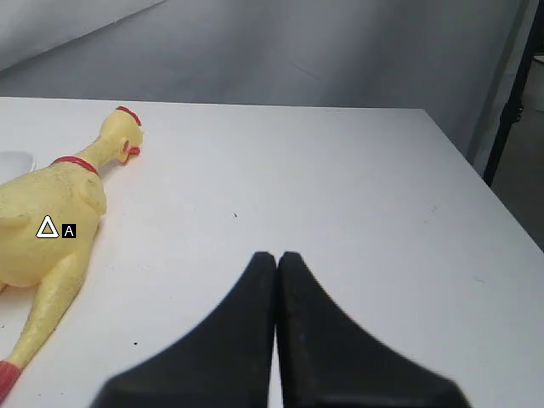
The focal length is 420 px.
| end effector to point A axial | 187 millimetres. |
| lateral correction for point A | Left. |
